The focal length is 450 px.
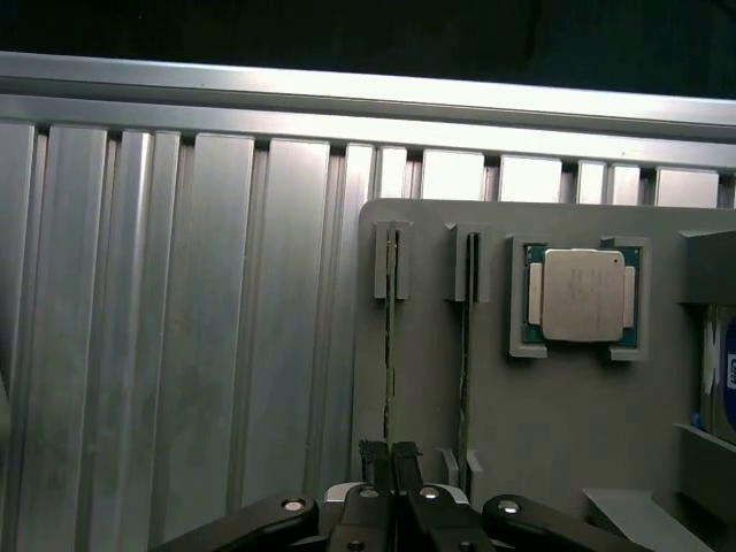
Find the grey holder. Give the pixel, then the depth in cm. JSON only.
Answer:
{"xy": [552, 427], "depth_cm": 22.1}

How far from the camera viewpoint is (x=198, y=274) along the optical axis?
0.235 meters

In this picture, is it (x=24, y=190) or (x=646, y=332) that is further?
(x=24, y=190)

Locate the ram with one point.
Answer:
(390, 346)

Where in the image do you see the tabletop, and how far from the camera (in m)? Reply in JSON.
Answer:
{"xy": [174, 346], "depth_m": 0.235}

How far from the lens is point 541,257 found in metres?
0.212

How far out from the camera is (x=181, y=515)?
23.3 centimetres

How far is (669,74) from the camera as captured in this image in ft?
3.484

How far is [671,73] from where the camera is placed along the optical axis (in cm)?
106.2

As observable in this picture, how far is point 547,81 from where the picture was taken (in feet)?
3.490

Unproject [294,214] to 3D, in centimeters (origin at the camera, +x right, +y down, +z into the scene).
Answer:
(-3.7, -3.5, 23.4)

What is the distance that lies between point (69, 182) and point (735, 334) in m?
0.330

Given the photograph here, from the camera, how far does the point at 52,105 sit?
23.7cm

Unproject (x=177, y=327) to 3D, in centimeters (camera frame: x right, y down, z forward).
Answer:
(-9.9, 2.4, 23.5)

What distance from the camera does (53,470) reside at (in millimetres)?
236

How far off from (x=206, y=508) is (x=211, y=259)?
0.129m

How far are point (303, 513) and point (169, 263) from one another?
0.574ft

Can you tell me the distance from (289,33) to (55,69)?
3.186ft
